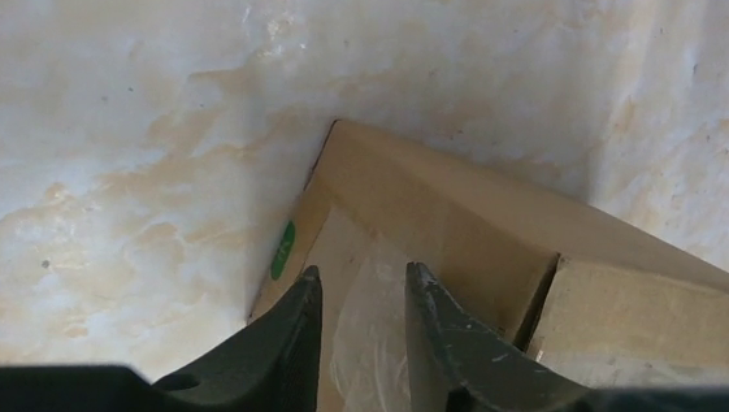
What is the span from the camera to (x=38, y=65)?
16.4 centimetres

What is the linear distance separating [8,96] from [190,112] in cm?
5.3

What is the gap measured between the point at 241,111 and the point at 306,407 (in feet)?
0.411

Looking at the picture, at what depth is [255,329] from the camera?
0.325 ft

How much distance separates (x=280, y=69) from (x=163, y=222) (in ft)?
0.226

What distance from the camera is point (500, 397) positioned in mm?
67

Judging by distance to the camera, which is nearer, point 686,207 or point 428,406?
point 428,406

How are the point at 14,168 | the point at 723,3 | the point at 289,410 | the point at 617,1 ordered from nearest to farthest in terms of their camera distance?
the point at 289,410, the point at 14,168, the point at 617,1, the point at 723,3

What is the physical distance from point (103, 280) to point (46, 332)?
0.086 ft

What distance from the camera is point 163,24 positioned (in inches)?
6.91

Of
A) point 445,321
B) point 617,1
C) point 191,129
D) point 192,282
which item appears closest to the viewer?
point 445,321

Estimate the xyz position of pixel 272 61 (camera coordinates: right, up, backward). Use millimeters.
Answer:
(-33, 51, -197)

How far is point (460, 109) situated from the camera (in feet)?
0.808

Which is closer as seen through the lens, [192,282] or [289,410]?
[289,410]

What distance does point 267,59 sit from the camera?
196mm

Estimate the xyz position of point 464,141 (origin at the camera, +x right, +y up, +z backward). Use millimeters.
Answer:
(45, 29, -254)

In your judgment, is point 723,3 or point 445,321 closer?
point 445,321

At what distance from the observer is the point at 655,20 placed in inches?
11.25

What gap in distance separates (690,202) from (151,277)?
0.338 metres

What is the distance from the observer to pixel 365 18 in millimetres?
208

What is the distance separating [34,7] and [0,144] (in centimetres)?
4.2

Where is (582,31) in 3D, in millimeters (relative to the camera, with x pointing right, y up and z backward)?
(103, 82, -264)

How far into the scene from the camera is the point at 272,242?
22.6 cm
